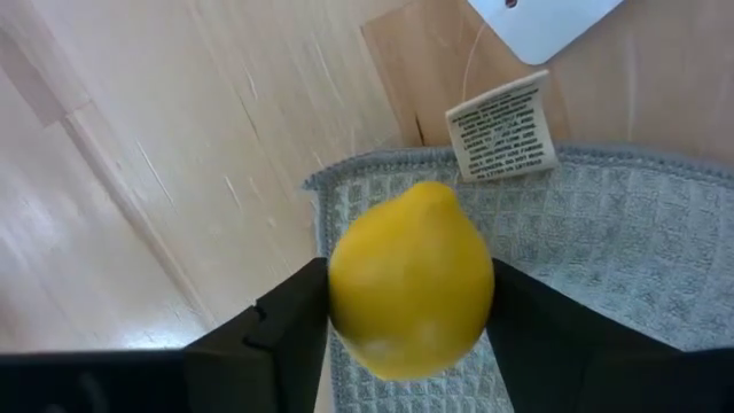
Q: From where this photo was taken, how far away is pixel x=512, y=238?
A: 122 millimetres.
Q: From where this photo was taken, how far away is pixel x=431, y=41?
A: 129 millimetres.
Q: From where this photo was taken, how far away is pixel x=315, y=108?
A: 143 millimetres.
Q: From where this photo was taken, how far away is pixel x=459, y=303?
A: 88 millimetres.
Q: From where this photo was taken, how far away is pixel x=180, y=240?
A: 170 millimetres.
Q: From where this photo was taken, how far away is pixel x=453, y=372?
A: 139 millimetres.
